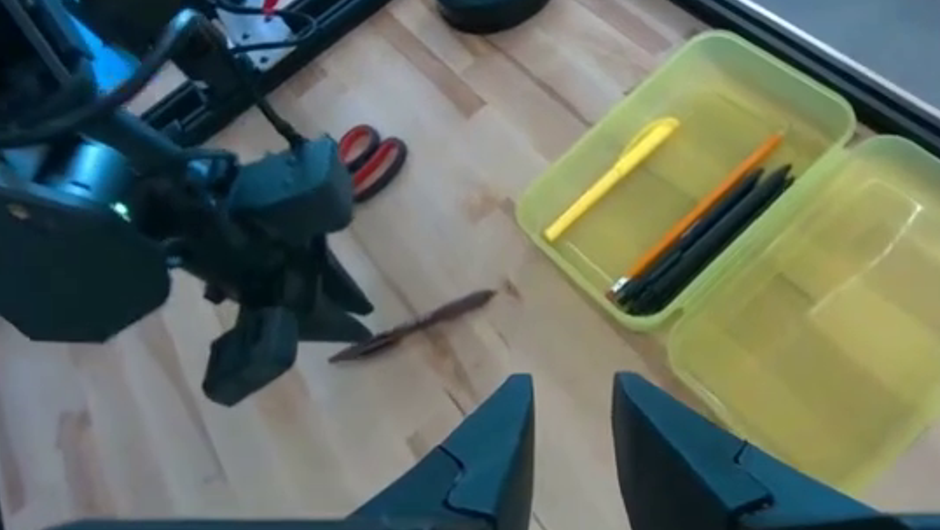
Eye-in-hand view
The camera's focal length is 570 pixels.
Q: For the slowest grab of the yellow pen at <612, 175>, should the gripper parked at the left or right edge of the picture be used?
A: left
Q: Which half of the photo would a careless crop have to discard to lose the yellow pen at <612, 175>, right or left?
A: right
